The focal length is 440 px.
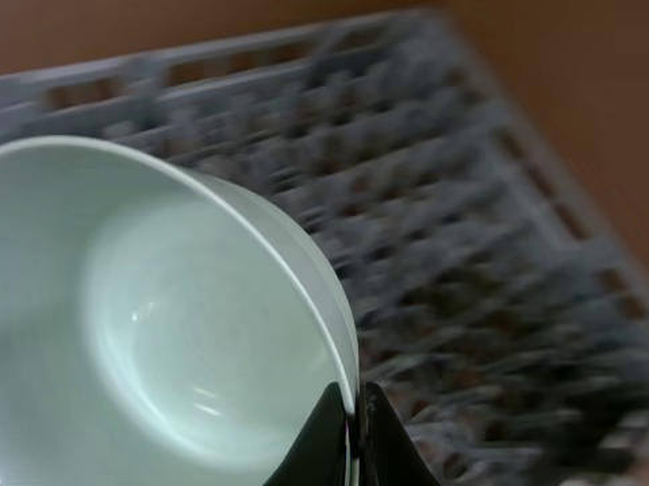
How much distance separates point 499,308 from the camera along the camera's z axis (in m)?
0.460

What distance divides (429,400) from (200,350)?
1.032ft

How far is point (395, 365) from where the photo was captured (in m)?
0.407

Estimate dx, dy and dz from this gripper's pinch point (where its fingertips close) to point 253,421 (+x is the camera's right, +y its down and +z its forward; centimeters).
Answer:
(-2.8, 2.1, 4.3)

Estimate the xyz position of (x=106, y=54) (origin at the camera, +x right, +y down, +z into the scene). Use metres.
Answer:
(-0.194, -0.169, 0.402)

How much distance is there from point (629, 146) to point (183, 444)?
20.80 inches

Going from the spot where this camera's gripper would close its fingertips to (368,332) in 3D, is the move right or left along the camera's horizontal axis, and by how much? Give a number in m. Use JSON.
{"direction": "right", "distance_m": 0.036}

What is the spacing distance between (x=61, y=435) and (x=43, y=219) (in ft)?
0.213

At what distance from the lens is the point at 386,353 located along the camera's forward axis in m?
0.409

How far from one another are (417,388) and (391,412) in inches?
13.79

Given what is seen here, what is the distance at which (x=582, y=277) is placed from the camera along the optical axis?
18.49 inches

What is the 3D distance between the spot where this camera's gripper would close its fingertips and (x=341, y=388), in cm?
1.1

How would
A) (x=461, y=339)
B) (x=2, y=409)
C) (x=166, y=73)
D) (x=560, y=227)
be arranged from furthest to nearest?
(x=560, y=227) → (x=461, y=339) → (x=166, y=73) → (x=2, y=409)

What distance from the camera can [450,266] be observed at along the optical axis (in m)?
0.467

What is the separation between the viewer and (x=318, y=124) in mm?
480

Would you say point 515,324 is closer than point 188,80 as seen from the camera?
No

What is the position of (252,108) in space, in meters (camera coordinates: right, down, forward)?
(-0.074, -0.139, 0.457)

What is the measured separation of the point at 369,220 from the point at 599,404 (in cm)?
29.4

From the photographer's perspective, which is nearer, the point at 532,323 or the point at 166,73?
the point at 166,73

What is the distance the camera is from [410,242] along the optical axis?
1.527 feet

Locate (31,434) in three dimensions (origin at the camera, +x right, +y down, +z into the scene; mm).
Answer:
(-84, 55, 131)

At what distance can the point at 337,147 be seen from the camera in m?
0.480

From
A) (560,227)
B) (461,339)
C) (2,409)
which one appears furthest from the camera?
(560,227)

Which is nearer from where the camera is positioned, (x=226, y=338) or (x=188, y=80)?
(x=226, y=338)

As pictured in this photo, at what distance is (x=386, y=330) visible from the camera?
0.418m

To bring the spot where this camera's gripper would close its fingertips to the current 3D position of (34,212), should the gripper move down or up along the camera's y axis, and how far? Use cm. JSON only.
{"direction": "up", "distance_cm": 4.3}

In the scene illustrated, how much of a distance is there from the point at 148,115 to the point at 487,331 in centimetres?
39.4
